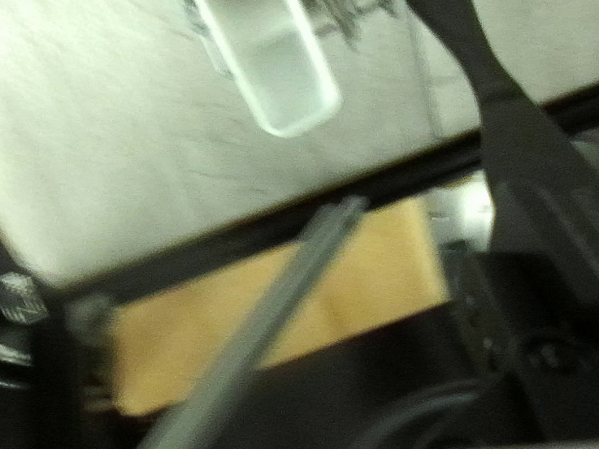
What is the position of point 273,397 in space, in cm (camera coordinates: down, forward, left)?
(21.0, 105.9, 3.3)

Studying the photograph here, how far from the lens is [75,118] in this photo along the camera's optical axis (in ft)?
1.840

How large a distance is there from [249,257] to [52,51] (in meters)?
0.204

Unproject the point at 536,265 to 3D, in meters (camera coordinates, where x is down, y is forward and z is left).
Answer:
(0.006, 0.138, -0.036)

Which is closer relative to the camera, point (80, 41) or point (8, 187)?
point (80, 41)

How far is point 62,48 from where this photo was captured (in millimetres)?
530

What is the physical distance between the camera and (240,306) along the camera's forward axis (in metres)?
0.695

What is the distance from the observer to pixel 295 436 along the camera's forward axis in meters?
1.012

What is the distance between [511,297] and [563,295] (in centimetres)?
1.1

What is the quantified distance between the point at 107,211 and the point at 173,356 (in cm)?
15.8

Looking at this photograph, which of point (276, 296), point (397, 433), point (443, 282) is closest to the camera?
point (276, 296)

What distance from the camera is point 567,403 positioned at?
0.110m

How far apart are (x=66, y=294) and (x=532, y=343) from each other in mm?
556

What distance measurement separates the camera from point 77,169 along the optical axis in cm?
58.4

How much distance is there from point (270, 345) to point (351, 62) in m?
0.193

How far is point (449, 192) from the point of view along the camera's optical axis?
663 millimetres

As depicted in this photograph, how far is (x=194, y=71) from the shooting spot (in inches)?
22.05

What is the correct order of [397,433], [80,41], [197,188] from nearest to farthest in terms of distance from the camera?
[80,41] → [197,188] → [397,433]

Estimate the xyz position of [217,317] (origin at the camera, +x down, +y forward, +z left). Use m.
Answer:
(0.074, 0.695, 0.066)

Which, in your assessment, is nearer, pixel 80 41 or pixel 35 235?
pixel 80 41

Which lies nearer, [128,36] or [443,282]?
[128,36]

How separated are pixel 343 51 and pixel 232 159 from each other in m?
0.106

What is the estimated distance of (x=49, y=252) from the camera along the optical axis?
0.621 meters
